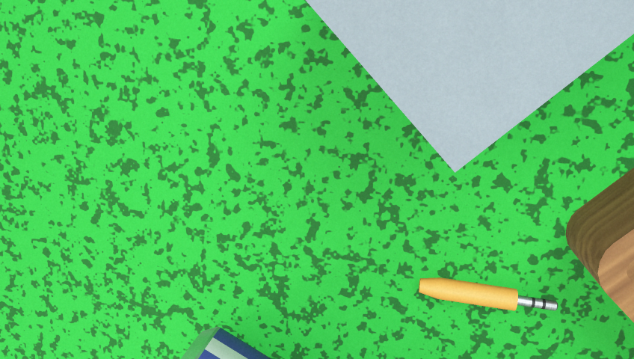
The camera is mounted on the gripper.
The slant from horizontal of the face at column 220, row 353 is 90°.
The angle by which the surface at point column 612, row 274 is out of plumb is 90°.
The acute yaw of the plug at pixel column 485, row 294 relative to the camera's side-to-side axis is 5°.
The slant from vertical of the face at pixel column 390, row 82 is 90°.
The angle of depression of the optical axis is 72°.
